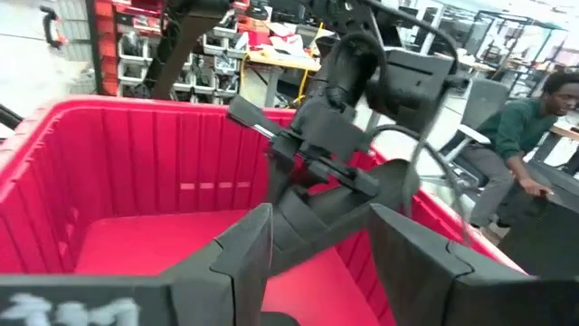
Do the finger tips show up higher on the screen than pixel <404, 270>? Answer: Yes.
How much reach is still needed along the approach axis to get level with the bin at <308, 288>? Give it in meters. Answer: 0.243m.
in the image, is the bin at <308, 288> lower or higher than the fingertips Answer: Lower.
